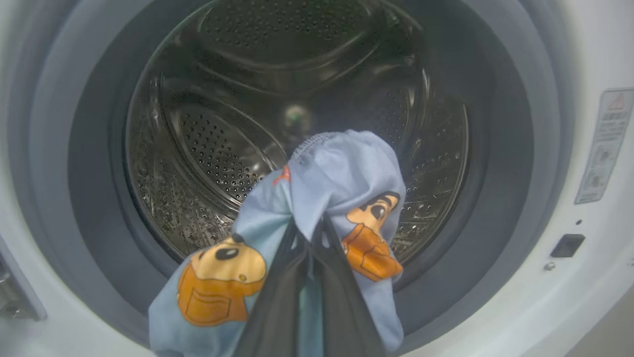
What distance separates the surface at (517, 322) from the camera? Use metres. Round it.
About 0.19 metres from the camera.
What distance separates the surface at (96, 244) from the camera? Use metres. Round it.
About 0.15 metres from the camera.
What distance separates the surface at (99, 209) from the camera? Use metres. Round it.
About 0.16 metres from the camera.
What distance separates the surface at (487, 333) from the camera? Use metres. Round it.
About 0.19 metres from the camera.
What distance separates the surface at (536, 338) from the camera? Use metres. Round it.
About 0.19 metres from the camera.
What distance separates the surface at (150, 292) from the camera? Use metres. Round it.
About 0.18 metres from the camera.
